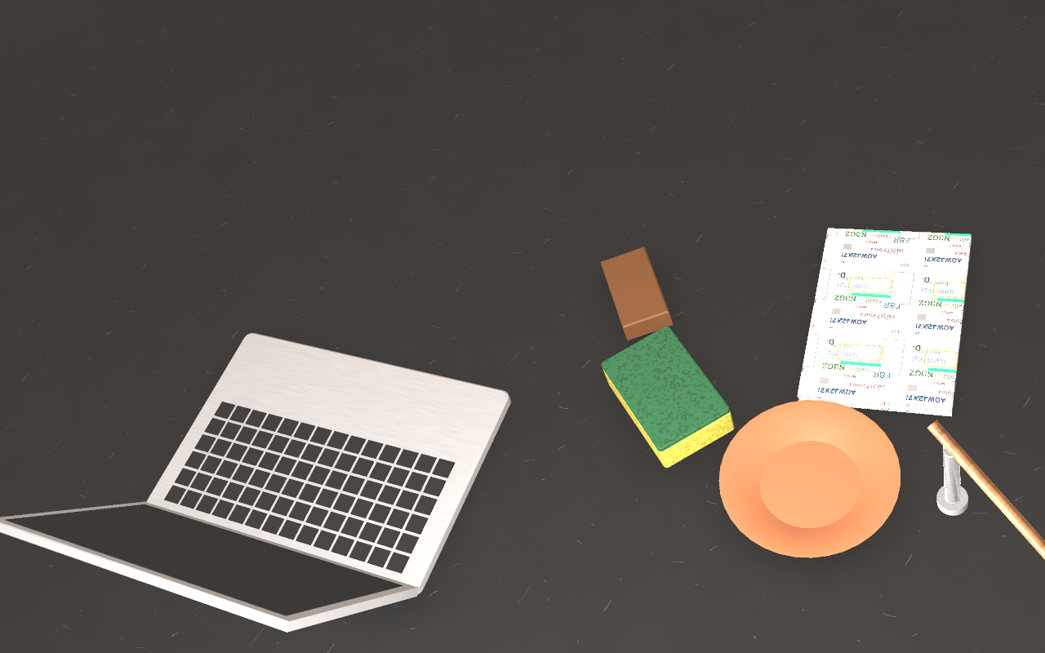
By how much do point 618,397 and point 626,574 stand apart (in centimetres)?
16.7

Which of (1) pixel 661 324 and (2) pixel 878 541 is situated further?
(1) pixel 661 324

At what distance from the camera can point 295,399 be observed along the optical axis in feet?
4.14

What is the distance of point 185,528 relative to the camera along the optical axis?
1.16 m

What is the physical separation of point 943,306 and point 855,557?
0.24m

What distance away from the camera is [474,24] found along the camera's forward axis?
5.023 feet

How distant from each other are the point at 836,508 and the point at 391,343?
1.515 ft

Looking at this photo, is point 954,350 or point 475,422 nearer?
point 954,350

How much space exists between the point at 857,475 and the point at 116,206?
2.950 ft

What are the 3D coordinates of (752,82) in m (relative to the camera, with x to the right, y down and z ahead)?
(0.237, -0.252, 1.360)

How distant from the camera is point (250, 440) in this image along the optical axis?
1.25 metres

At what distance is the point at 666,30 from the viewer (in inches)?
56.64

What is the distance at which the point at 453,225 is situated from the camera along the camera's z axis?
1356 millimetres

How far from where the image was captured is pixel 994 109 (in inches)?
49.43

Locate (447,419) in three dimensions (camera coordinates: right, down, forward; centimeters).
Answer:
(-6.8, 8.4, 120.2)

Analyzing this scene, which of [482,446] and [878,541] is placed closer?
[878,541]

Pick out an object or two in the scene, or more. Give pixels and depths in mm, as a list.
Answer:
- laptop (296, 488): 1201 mm
- sponge (668, 396): 1126 mm

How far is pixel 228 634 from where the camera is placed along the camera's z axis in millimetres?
1147
